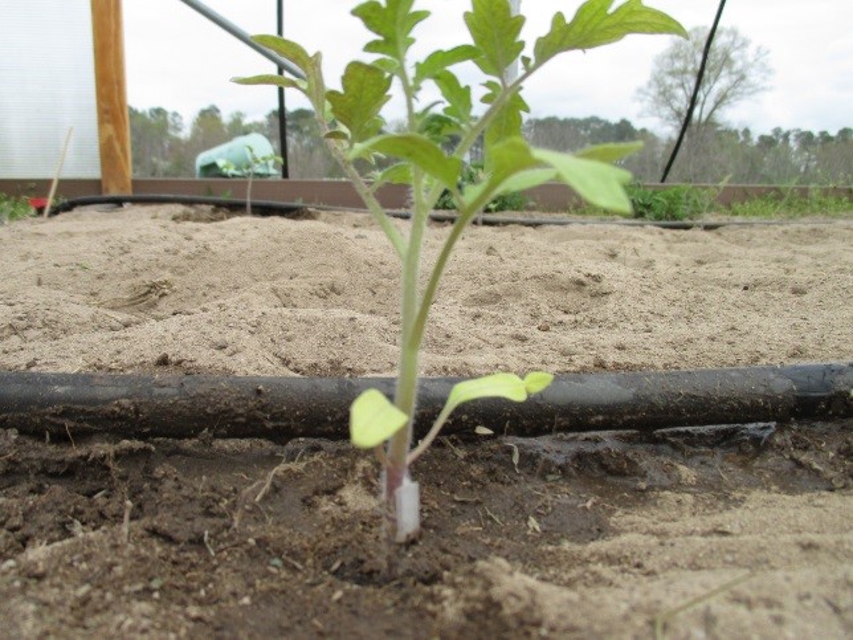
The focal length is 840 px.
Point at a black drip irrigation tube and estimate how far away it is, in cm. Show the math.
Position in the image: (405, 215)
Edges: (50, 210), (824, 220)
Size in pixels = sqrt((824 - 50)**2 + (220 - 210)**2) = 774 px
Actual size ~ 170.0 cm
Distance from the camera = focal length * actual size / size in pixels = 840 * 170.0 / 774 = 184.5 cm
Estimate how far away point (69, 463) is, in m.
0.699
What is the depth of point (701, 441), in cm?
77.1
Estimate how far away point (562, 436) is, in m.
0.765
